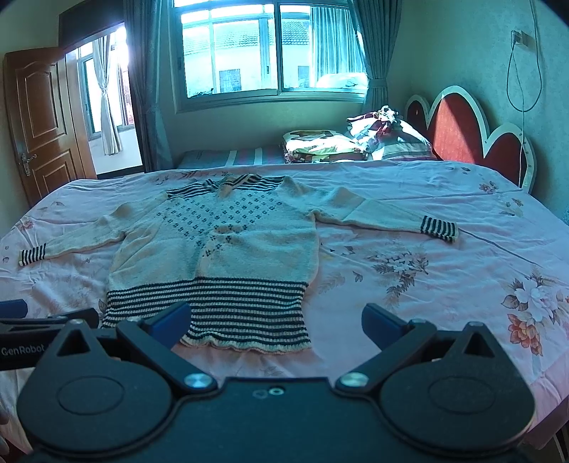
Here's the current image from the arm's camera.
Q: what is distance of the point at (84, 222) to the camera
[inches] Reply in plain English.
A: The camera is separated from the point at (84, 222) by 22.6 in.
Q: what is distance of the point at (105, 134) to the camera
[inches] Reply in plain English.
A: The camera is separated from the point at (105, 134) by 121.4 in.
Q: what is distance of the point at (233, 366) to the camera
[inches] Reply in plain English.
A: The camera is separated from the point at (233, 366) by 10.8 in.
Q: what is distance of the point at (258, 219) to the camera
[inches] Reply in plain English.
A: The camera is separated from the point at (258, 219) by 20.9 in.
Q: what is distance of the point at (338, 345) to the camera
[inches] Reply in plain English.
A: The camera is separated from the point at (338, 345) by 11.6 in.
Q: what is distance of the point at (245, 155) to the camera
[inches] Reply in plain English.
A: The camera is separated from the point at (245, 155) by 75.6 in.
